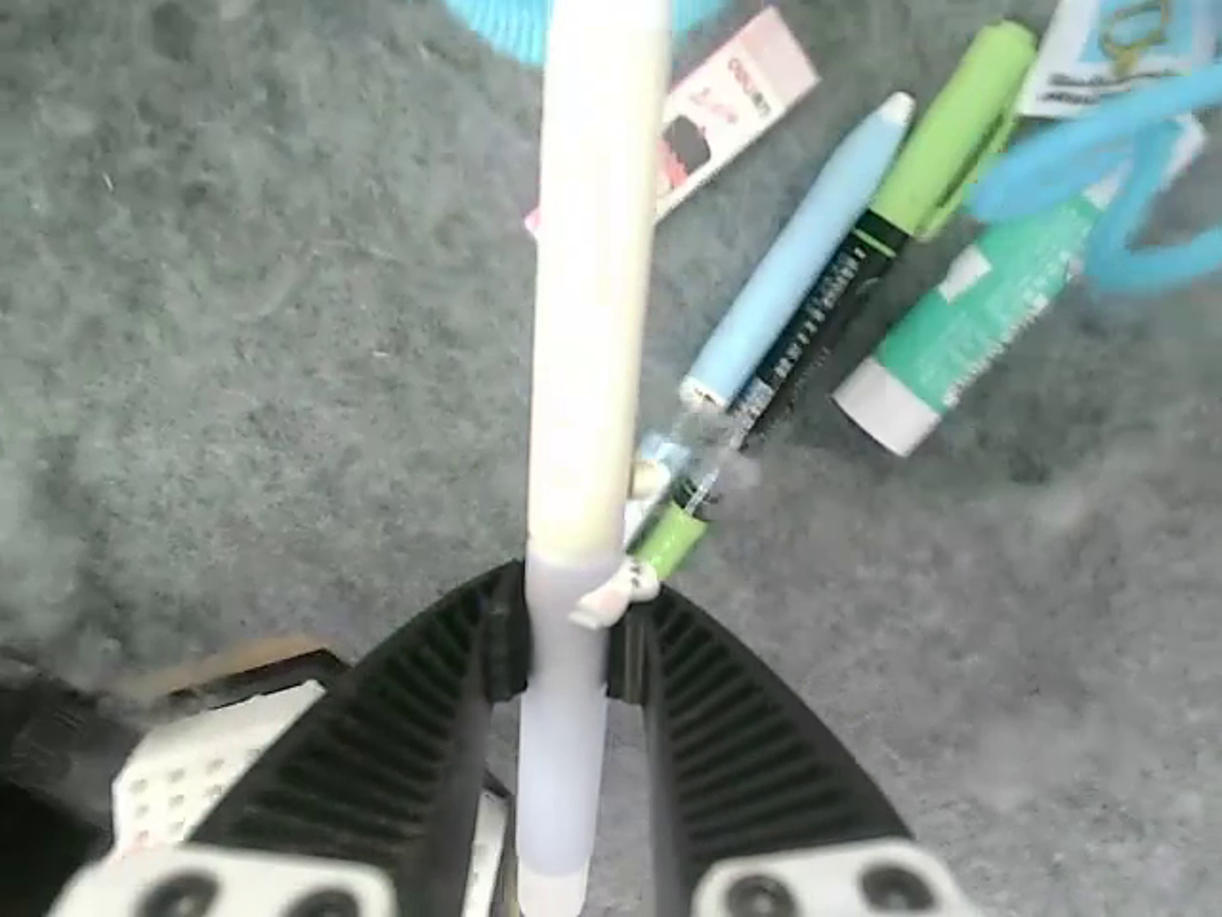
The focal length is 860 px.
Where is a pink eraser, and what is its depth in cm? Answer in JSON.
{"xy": [724, 100], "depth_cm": 15.9}
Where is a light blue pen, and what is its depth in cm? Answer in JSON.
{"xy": [793, 268], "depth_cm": 17.6}
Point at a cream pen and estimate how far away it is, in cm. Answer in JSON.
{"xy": [596, 287], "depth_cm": 10.4}
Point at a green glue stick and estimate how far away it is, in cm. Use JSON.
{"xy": [955, 335], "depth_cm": 17.6}
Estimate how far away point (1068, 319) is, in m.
0.189
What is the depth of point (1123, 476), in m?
0.203
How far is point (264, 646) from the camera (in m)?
0.221
